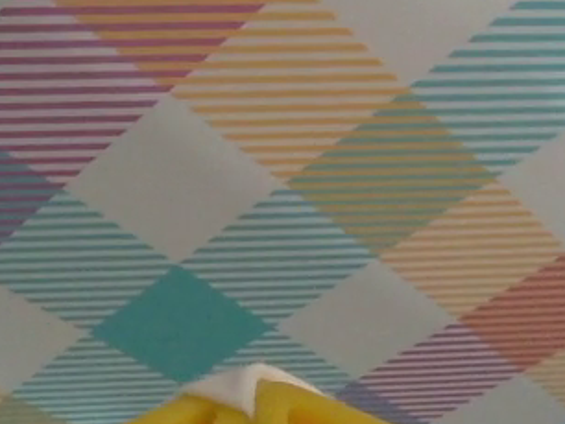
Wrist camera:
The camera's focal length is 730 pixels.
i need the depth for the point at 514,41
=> 36.6 centimeters
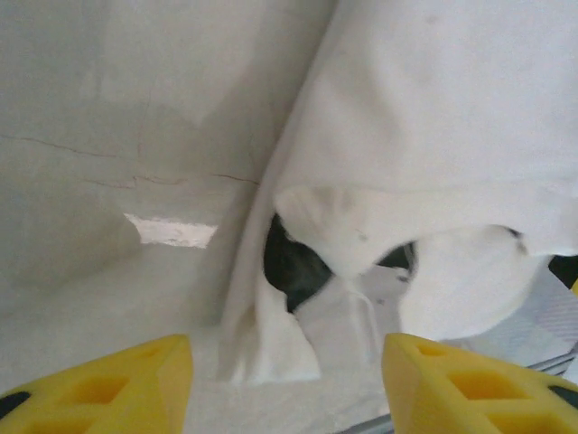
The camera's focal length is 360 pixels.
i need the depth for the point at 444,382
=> 6.5 centimeters
